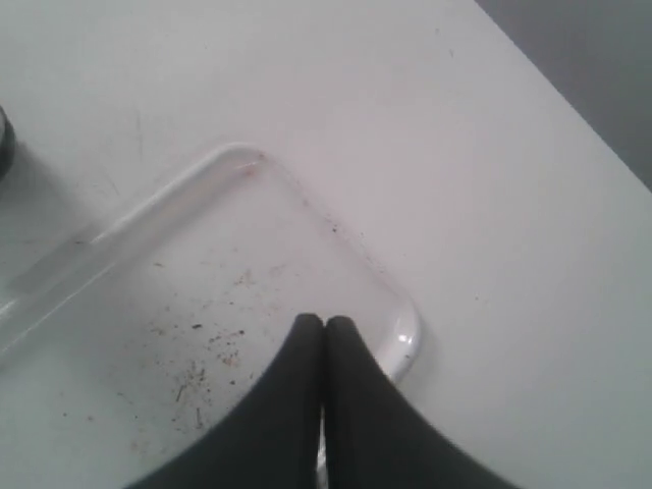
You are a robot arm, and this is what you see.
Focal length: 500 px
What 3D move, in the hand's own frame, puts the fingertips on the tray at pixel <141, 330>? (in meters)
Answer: Using the gripper's own axes, the move from the fingertips to the tray at pixel <141, 330> is 0.105 m to the left, 0.090 m down and 0.155 m forward.
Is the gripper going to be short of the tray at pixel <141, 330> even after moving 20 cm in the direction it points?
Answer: no
